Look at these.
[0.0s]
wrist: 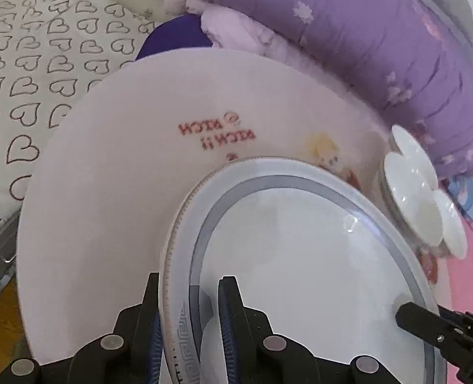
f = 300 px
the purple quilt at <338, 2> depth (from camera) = 626 mm.
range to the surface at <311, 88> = 559 mm.
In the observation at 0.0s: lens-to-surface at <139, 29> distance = 1321 mm.
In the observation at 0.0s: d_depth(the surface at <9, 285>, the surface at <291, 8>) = 195 mm.
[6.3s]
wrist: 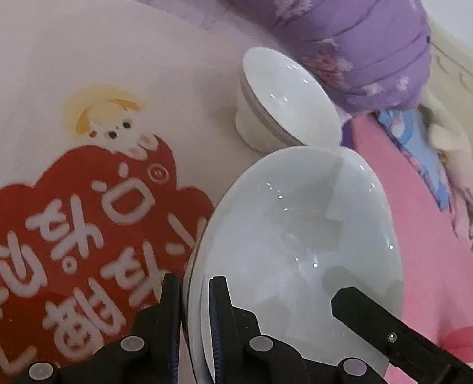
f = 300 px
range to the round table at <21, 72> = 219 mm.
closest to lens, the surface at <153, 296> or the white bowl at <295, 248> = The white bowl at <295, 248>.
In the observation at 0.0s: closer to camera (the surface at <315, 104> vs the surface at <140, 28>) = The surface at <315, 104>.
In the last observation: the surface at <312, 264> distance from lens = 185 mm.
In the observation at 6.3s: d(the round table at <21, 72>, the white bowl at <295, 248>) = 264 mm.
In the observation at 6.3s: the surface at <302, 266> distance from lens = 184 mm.
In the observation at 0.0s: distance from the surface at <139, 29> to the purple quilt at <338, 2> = 1036 mm.
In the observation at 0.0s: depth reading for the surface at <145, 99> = 330 mm.
